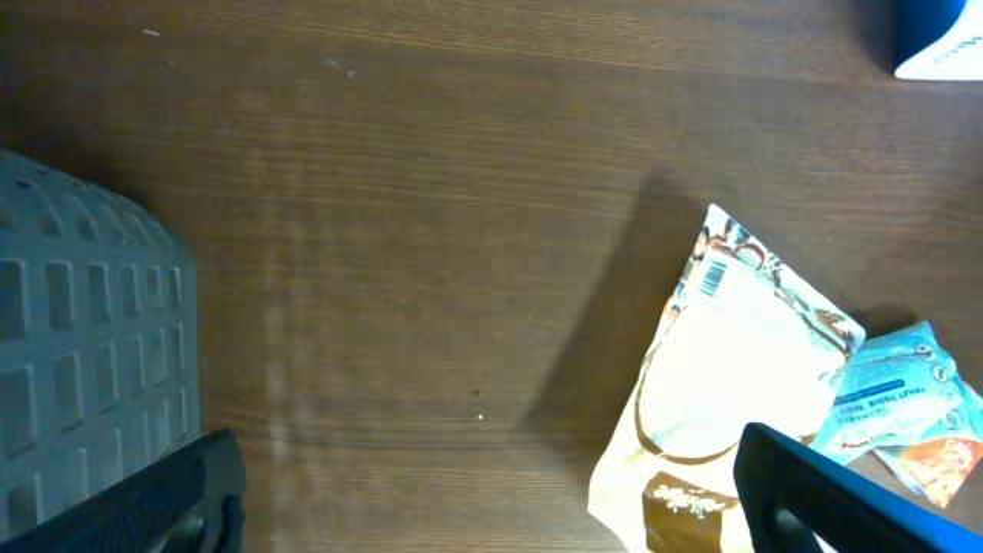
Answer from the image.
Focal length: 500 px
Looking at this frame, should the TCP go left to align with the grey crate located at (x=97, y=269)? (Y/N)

Y

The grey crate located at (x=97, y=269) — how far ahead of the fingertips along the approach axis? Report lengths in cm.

12.2 cm forward.

